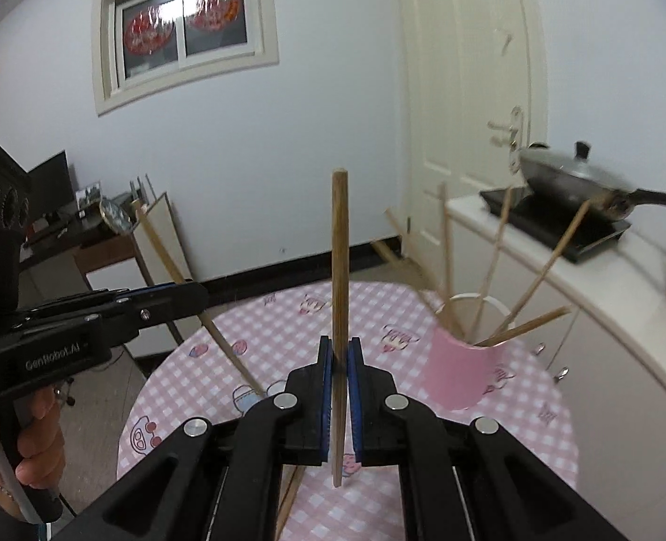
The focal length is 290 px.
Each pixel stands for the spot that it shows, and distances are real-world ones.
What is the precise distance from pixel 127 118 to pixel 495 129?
68.30 inches

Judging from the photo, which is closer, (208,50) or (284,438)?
(284,438)

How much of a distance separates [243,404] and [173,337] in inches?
38.35

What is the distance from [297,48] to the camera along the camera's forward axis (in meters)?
1.181

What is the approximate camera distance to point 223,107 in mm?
1248

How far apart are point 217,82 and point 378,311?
1.418 metres

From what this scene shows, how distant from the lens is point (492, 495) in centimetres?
4.2

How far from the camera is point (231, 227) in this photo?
158.1 centimetres

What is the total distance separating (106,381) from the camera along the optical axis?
1117 mm

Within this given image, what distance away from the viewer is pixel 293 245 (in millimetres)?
1754

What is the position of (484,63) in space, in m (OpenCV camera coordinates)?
(0.577, -0.802, 0.794)

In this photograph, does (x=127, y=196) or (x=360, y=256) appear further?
(x=360, y=256)

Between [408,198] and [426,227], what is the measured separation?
0.772 ft

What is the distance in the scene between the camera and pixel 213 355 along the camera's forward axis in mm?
386

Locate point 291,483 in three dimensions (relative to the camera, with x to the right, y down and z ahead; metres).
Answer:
(-0.041, 0.209, 0.227)

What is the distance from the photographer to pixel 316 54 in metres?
1.220

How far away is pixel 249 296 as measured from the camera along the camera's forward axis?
1.704m

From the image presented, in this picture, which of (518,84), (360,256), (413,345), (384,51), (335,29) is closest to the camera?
(413,345)

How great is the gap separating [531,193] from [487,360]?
1.766ft

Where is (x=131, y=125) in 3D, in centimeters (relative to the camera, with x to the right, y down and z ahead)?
(-106.6, -76.8, 112.2)

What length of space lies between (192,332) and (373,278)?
1.078 m

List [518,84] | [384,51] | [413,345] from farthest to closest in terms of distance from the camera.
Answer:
[384,51] > [518,84] > [413,345]
